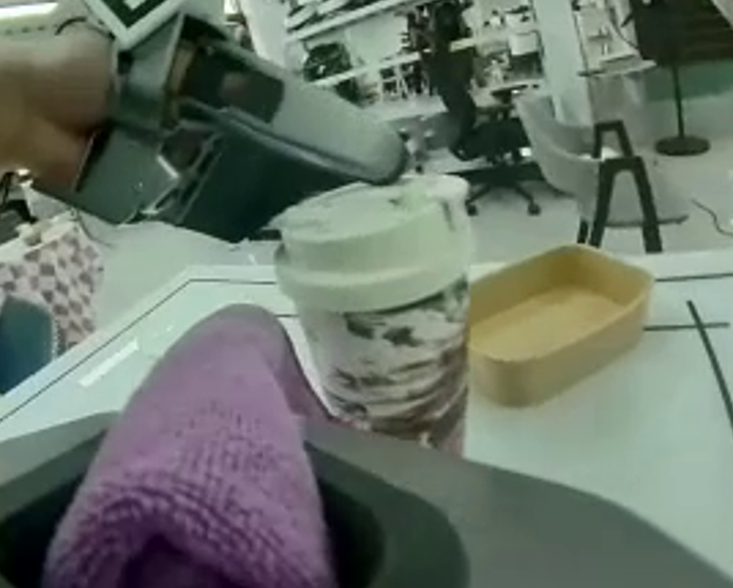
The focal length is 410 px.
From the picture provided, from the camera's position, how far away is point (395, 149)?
0.174 m

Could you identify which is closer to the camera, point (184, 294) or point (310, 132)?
point (310, 132)

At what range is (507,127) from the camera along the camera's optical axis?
2694mm

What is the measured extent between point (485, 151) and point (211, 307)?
2.624 m

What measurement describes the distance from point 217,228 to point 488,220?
8.870ft

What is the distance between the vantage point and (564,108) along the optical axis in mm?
2999

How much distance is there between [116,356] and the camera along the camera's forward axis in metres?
0.475

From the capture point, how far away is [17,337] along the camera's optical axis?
25.03 inches

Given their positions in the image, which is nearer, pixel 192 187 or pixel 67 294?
pixel 192 187

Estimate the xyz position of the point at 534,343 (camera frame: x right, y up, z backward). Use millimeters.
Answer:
(147, -44, -385)

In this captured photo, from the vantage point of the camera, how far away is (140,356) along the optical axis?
47.3cm

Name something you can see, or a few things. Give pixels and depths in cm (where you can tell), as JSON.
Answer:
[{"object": "cup", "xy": [387, 307]}, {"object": "cloth", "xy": [187, 553]}, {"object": "tray", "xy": [559, 318], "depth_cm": 40.4}]

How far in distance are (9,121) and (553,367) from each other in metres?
0.378

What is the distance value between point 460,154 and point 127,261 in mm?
3042

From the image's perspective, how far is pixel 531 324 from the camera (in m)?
0.408

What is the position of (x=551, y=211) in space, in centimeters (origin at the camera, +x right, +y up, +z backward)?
(115.9, 46.4, -265.6)

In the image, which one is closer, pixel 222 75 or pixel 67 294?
pixel 222 75

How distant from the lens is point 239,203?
0.217m
